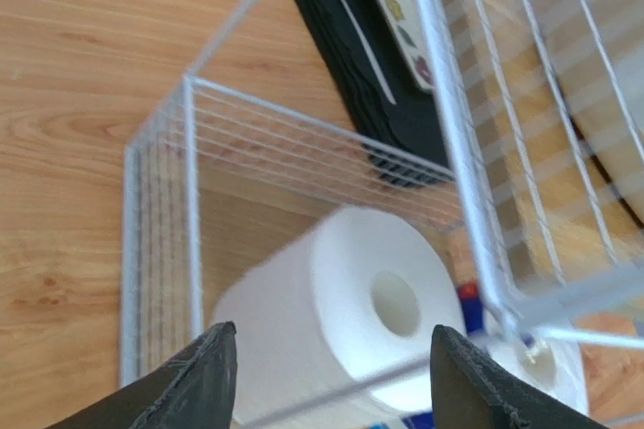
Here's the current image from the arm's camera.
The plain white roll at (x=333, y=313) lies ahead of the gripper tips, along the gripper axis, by 7.3 centimetres.
